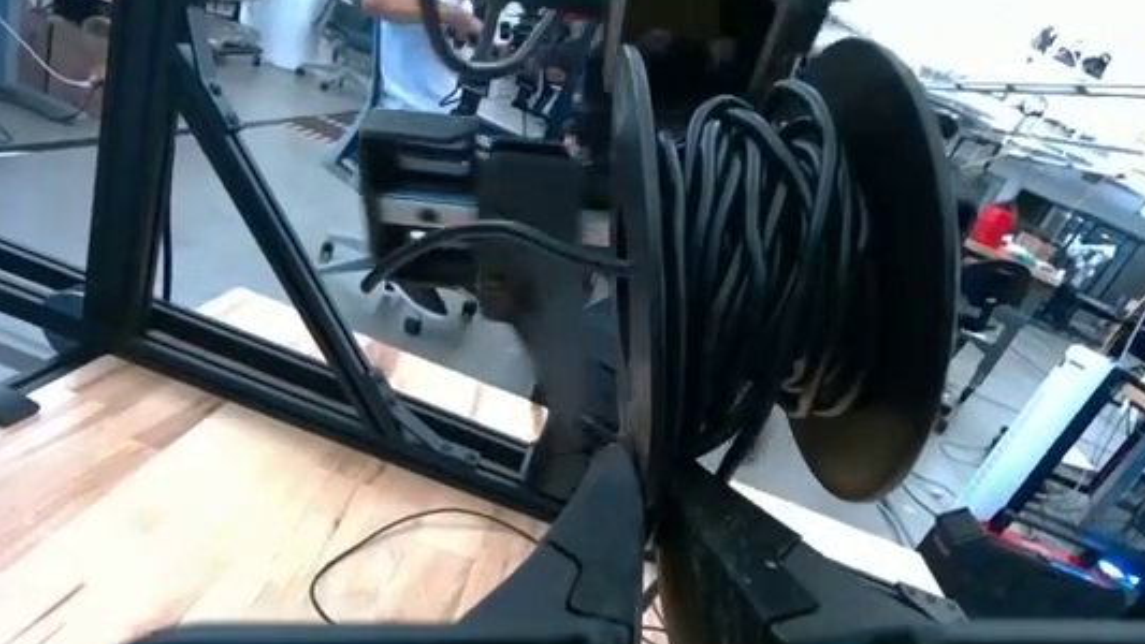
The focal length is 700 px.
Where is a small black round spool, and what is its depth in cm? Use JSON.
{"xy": [862, 447], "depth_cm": 10.7}
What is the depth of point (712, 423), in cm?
10.0
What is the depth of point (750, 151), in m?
0.102
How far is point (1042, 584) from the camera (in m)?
1.961
